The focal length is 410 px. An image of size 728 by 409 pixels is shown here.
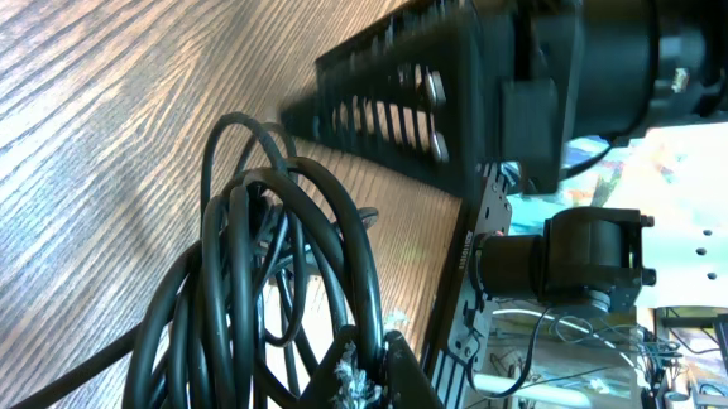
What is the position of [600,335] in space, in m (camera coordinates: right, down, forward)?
(0.691, 0.381, 1.166)

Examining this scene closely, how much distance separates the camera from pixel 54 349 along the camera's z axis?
0.186m

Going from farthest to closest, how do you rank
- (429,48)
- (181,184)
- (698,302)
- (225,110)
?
1. (698,302)
2. (225,110)
3. (181,184)
4. (429,48)

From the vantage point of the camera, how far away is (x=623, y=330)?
1.169 meters

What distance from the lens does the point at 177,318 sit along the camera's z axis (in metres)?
0.102

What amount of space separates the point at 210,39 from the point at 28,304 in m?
0.171

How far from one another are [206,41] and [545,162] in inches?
8.42

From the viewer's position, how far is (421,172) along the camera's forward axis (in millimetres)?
156

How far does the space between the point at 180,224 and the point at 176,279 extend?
0.136 m

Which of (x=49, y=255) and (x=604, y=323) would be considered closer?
(x=49, y=255)

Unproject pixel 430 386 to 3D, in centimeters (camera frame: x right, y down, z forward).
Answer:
(1.1, 2.9, 6.5)

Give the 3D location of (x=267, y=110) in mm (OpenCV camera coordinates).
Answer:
(-65, -64, 281)

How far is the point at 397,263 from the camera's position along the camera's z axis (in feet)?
1.202

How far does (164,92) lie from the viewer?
23.2cm

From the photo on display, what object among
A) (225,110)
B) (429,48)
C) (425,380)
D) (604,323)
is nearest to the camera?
(425,380)

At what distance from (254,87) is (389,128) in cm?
15.3

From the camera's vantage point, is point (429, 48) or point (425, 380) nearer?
point (425, 380)

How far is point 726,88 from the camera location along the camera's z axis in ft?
0.443

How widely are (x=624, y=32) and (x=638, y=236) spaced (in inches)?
9.23

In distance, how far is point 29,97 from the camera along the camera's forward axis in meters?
0.188

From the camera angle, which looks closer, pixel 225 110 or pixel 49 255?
pixel 49 255

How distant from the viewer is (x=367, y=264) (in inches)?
3.55

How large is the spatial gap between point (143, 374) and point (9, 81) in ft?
0.543
